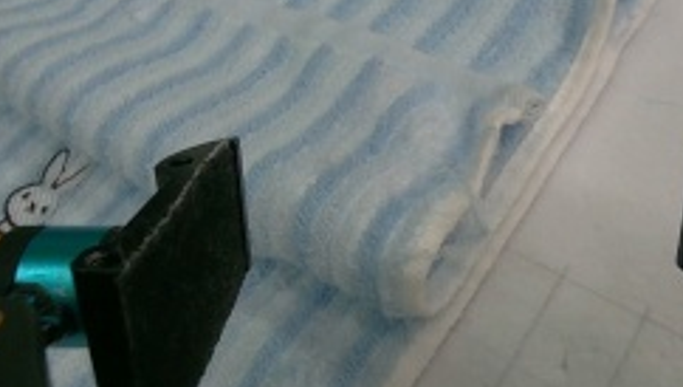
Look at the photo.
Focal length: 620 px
1. Depth-wise, how much farther is the spot at pixel (430, 4) than the spot at pixel (616, 207)? No need to be exact.
Approximately 57 millimetres
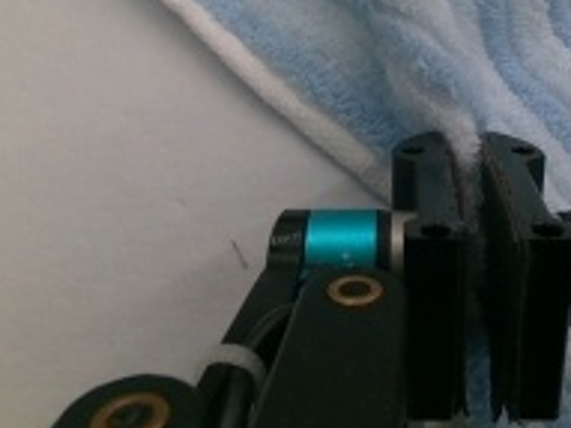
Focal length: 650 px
2. Depth-wise, how much farther is the spot at pixel (28, 43) than the spot at pixel (396, 67)? No need to be exact.
Approximately 28 millimetres
